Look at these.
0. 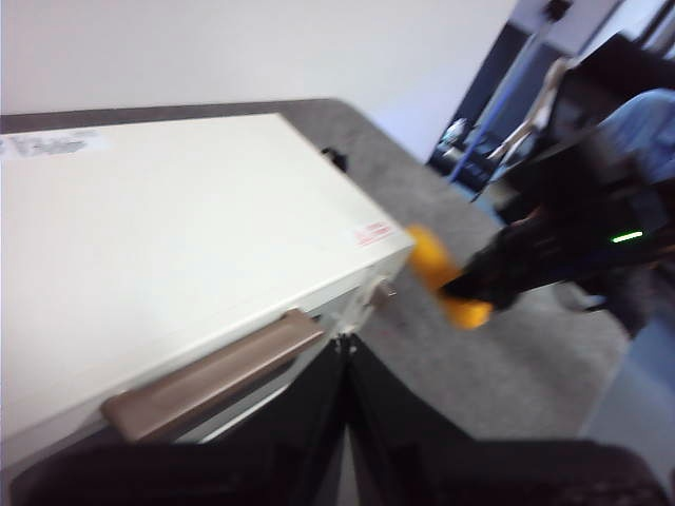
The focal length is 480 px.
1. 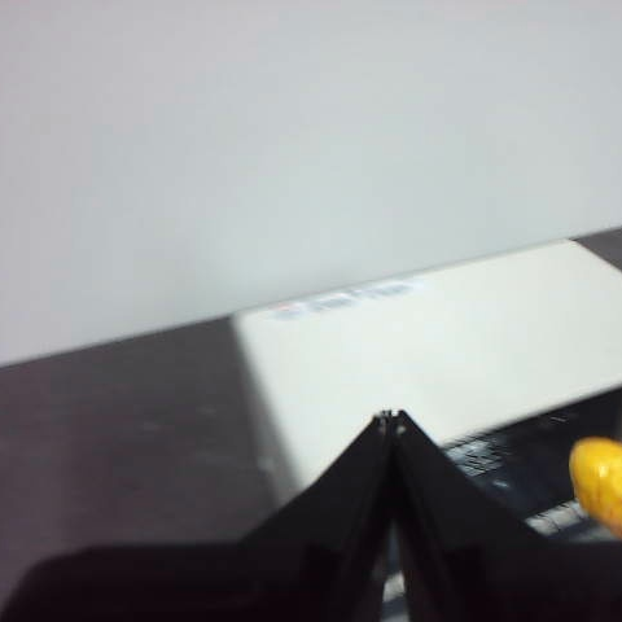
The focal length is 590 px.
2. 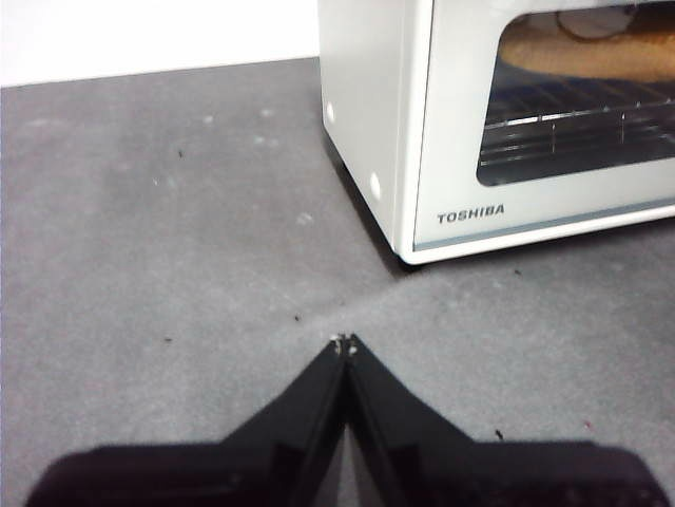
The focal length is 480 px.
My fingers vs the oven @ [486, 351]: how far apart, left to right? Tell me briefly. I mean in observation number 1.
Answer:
Just about 7.3 cm right.
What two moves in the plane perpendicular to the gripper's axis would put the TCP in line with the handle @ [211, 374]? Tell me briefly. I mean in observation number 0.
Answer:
Roughly 7.5 cm left and 8.4 cm down.
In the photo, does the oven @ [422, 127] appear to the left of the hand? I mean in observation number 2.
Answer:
no
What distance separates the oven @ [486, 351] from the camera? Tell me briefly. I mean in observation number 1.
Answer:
Around 45.9 cm.
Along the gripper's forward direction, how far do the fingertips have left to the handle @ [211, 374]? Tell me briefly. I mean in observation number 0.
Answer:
Approximately 11.9 cm.
